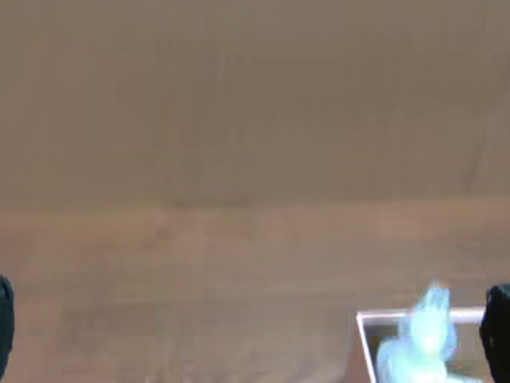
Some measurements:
The bottle near x=425, y=343 - right of the hand or not? (yes/no) Answer: yes
How far does the arm still need to advance before the fingertips are even with the bottle near x=425, y=343? Tell me briefly. Answer: Still 5.6 in.
